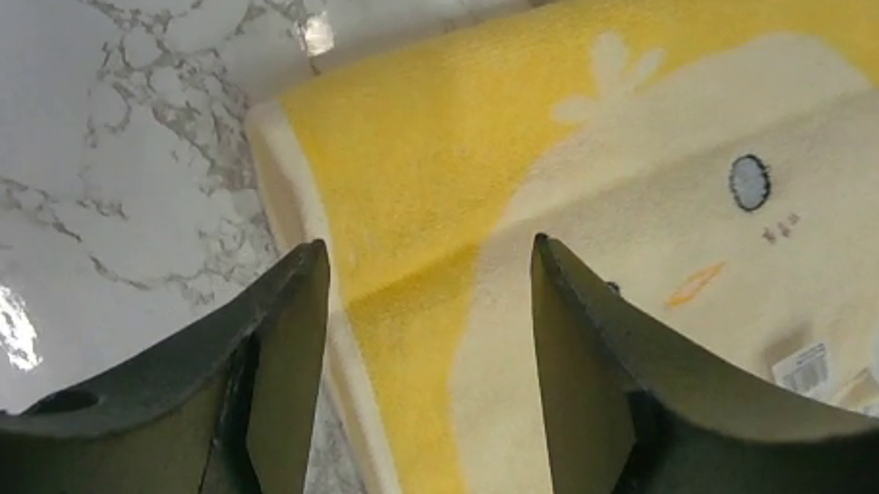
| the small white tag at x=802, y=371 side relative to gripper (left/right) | right |
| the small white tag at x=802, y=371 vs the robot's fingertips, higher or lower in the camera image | lower |
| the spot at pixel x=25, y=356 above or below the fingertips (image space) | below |
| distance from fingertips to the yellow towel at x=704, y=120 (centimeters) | 15 |
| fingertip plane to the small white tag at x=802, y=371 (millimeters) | 58 |
